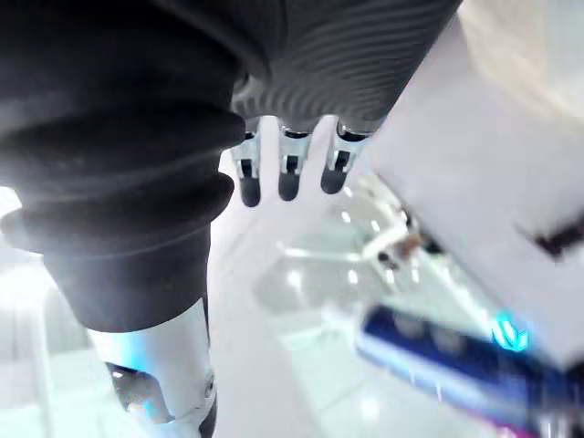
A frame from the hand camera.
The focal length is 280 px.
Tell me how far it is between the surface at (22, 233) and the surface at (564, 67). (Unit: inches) Roughly 26 in
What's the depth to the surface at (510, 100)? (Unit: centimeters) Roughly 56 cm
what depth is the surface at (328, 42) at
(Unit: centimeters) Roughly 7 cm
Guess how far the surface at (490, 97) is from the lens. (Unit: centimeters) Roughly 58 cm
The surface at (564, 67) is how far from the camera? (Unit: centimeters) Roughly 42 cm
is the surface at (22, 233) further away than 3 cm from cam Yes
